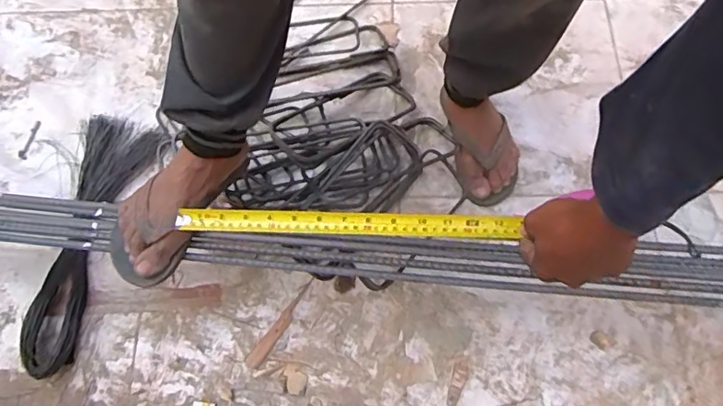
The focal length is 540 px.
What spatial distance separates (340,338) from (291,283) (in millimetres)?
115

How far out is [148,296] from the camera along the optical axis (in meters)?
0.835

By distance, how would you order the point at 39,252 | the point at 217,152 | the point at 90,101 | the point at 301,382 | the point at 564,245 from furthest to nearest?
the point at 90,101 → the point at 39,252 → the point at 301,382 → the point at 217,152 → the point at 564,245

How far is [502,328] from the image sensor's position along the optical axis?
80.3 cm

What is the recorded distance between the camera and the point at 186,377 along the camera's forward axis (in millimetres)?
787

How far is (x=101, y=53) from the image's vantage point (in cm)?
100.7

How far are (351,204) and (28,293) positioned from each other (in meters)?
0.527

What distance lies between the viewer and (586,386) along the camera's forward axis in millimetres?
770

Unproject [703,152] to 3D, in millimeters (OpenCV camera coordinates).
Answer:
(202, -30, 317)

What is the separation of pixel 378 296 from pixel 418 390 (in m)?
0.148

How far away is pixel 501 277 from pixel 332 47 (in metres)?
0.544

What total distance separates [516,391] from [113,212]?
2.000ft

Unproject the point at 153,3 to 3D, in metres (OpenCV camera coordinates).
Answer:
(-0.406, -0.389, 1.046)

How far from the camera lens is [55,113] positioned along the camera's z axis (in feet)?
3.142

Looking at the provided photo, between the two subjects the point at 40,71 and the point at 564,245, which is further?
the point at 40,71

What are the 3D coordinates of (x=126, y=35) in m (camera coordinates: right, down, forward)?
(-0.446, -0.318, 1.019)

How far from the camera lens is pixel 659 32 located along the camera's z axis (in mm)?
1047

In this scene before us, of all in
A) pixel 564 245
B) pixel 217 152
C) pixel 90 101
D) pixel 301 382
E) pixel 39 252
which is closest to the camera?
pixel 564 245

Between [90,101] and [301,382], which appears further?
[90,101]

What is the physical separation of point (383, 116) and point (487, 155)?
198mm

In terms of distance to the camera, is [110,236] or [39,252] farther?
[39,252]

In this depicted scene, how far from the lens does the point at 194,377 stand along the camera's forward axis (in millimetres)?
786

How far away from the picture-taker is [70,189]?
89.0 centimetres
